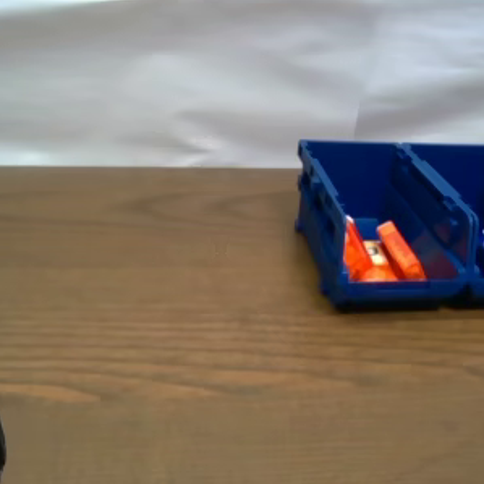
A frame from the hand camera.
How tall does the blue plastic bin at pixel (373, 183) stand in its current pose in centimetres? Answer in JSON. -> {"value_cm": 8.2}
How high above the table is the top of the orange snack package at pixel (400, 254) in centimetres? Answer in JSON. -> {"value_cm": 4.0}
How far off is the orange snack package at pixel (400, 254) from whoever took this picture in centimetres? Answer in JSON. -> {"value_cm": 42.2}
